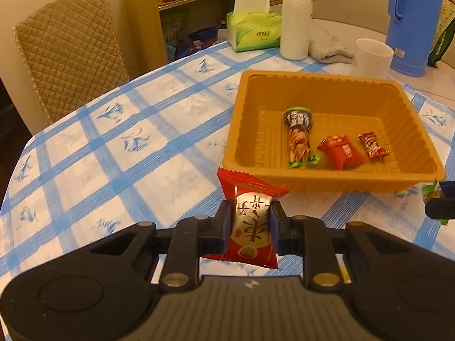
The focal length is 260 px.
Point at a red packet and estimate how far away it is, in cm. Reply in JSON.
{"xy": [249, 244], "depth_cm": 14.4}
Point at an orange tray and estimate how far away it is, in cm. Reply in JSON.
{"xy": [345, 106], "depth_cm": 42.0}
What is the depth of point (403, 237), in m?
0.267
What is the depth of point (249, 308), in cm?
5.0
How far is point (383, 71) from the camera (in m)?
0.460
